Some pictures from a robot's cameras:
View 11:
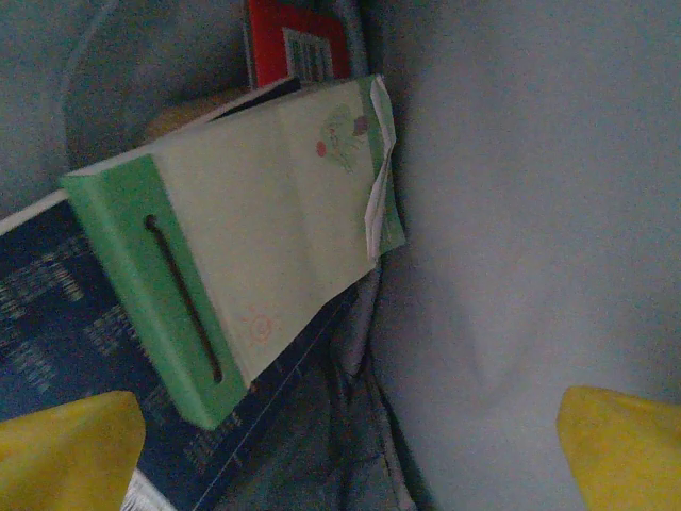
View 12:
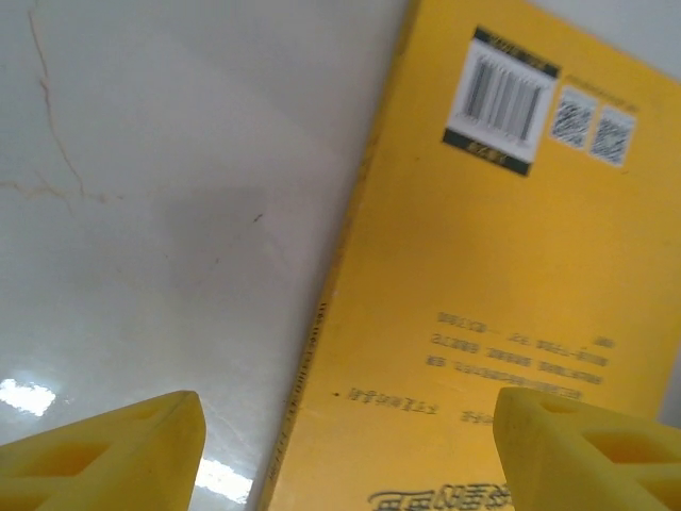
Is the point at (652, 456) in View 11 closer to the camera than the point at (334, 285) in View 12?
Yes.
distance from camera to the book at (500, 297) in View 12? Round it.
Roughly 14 centimetres.
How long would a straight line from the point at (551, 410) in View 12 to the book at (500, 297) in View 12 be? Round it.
Roughly 6 centimetres.
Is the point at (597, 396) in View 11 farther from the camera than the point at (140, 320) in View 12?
No.
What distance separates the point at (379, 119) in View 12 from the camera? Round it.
Roughly 13 centimetres.
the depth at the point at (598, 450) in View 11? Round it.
Roughly 8 centimetres.
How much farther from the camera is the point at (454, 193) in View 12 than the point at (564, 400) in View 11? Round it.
4 centimetres.
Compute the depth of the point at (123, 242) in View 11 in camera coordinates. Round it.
Roughly 10 centimetres.
